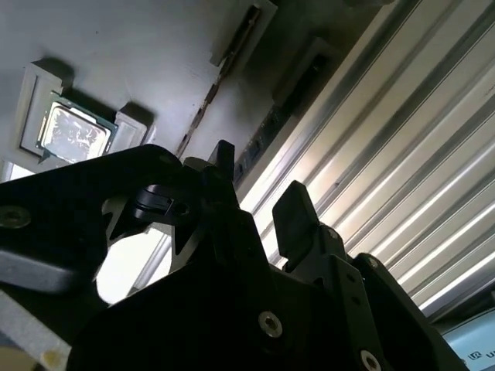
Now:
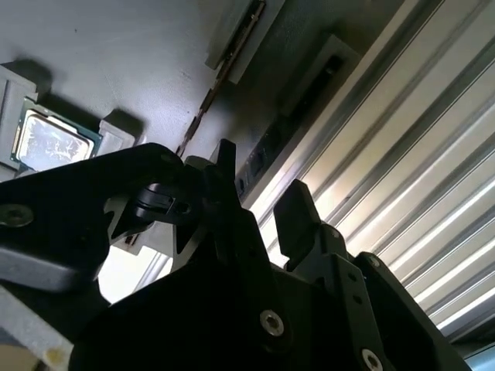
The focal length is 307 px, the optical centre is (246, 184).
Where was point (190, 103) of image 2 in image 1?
[195, 97]
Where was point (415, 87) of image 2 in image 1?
[394, 83]
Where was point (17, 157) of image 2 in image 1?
[42, 144]
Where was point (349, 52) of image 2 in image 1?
[333, 52]
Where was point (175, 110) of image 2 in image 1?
[182, 103]
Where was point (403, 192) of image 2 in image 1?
[386, 178]
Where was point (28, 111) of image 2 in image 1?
[53, 103]
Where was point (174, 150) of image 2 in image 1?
[180, 139]
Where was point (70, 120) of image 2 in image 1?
[90, 112]
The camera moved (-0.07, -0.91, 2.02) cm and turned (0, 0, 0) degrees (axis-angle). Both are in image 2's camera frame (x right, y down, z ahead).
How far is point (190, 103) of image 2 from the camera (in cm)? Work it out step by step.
Match in image 1: (195, 97)
Lens distortion: small
Without the rotation = (195, 97) rotated by (0, 0, 0) degrees = (195, 97)
Parallax in y = 97 - 103 = -6 px, too small to triangulate
Estimated depth ≈ 14.9 cm
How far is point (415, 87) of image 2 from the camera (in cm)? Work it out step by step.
Match in image 1: (394, 83)
Lens distortion: small
Without the rotation = (394, 83) rotated by (0, 0, 0) degrees = (394, 83)
Parallax in x = 394 - 415 = -21 px
Pixels from centre = 394 - 246 = 148 px
Depth = (focal length × move right - pixels from centre × move ahead) / parallax = (307 × (-0.07) - 148 × 2.02) / (-21) = (-21.49 - 298.96) / (-21) = -320.45 / (-21) = 15.3 cm
